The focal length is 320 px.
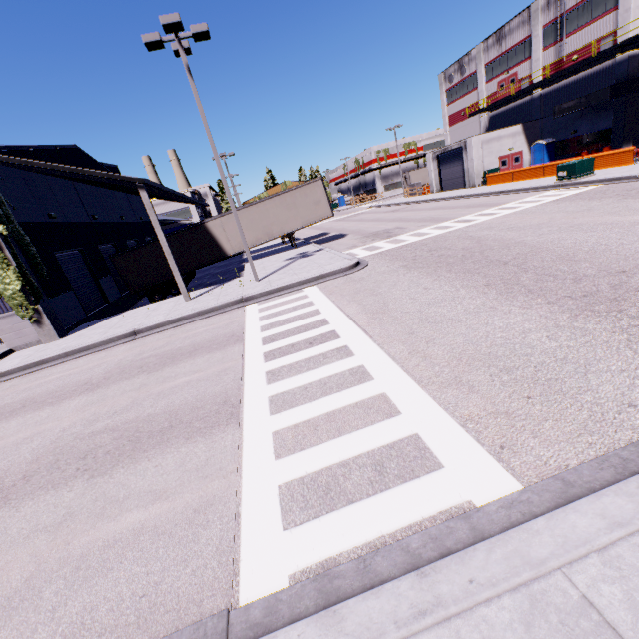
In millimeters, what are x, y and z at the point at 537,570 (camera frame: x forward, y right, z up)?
(2252, 1538, -1770)

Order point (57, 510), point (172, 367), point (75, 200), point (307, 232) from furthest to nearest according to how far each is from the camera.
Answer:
point (307, 232)
point (75, 200)
point (172, 367)
point (57, 510)

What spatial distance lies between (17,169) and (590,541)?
74.5ft

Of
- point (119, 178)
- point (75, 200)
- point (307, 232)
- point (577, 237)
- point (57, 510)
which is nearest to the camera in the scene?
point (57, 510)

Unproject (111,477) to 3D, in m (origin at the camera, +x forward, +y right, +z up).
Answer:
(4.84, -3.15, -2.40)

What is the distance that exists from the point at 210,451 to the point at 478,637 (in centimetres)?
385

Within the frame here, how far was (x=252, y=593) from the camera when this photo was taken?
2.85 meters

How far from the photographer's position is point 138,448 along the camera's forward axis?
5363 mm

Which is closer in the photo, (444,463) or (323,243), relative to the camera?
(444,463)

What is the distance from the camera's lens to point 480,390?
4574mm

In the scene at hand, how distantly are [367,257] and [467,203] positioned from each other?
1493 cm

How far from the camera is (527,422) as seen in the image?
12.6 ft

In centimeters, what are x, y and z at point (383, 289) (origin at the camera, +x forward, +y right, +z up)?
(1013, 204, 97)

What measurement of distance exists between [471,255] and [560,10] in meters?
34.8

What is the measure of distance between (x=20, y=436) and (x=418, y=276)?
11.1 m

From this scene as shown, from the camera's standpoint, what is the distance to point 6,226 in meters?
13.0

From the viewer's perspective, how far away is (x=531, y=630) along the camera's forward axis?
6.56ft

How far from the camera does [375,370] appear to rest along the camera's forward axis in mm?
5770

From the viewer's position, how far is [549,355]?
4914 millimetres

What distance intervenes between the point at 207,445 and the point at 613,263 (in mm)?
9634

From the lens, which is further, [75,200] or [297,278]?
[75,200]

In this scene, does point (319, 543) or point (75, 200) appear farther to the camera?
point (75, 200)

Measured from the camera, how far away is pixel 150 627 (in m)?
2.80
